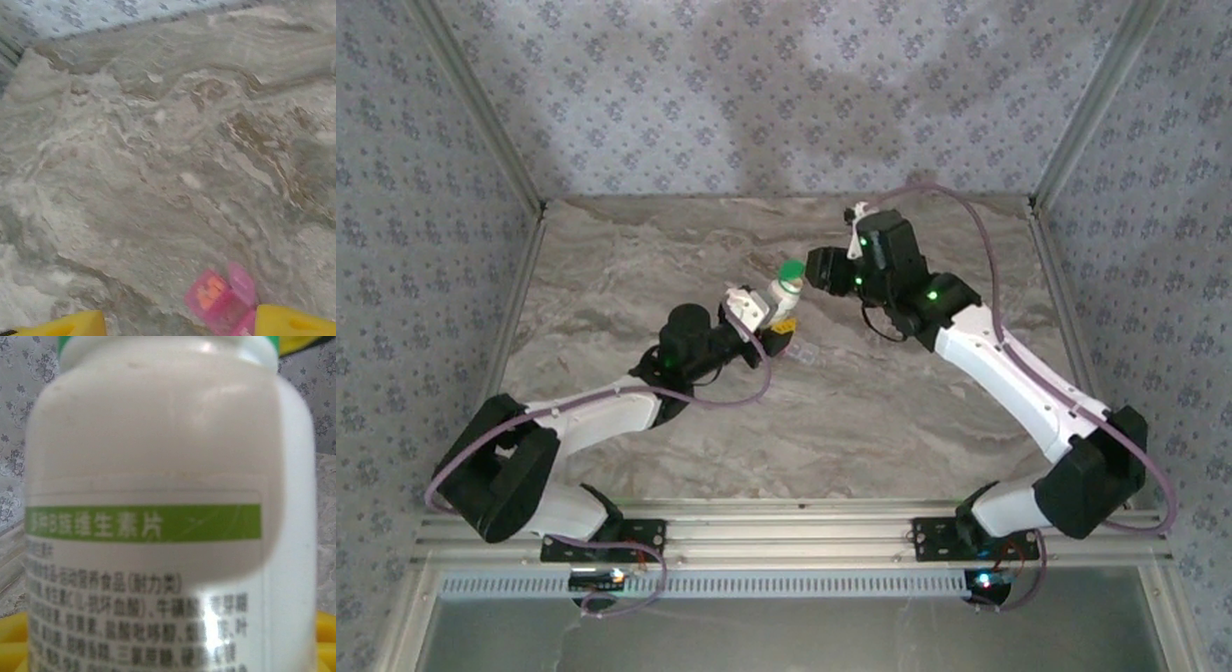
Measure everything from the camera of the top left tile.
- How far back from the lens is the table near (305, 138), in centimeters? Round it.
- 40 centimeters
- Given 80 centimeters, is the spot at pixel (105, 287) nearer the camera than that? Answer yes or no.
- Yes
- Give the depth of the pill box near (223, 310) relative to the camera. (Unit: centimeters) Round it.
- 34 centimeters
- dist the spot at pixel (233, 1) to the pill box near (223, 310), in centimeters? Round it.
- 41 centimeters
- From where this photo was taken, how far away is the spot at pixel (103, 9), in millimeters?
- 631 millimeters
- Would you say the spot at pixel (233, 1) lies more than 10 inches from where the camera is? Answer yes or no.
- Yes
